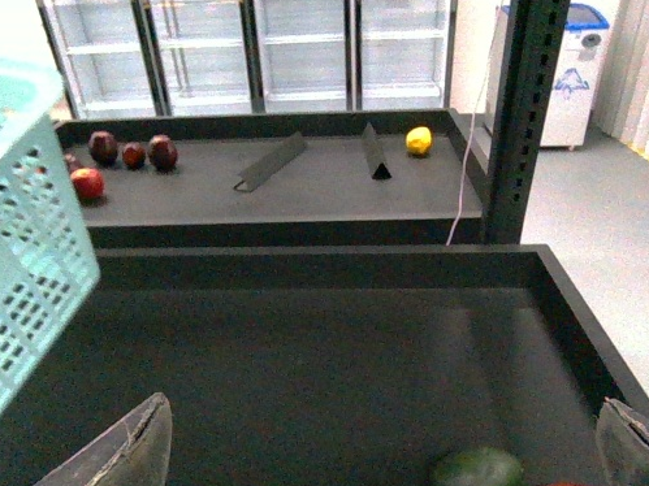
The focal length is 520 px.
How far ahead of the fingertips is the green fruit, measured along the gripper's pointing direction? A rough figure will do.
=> 274 mm
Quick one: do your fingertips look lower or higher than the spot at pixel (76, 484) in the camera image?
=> Higher
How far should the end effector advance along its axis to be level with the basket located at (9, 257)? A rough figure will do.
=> 258 mm
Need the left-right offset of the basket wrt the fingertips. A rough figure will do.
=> Left: 247 mm
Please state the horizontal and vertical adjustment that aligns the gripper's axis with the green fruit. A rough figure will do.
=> Right: 120 mm and down: 334 mm
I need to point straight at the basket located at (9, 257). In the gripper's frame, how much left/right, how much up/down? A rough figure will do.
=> Left: 247 mm and down: 89 mm
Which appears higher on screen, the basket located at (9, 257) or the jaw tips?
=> The basket located at (9, 257)
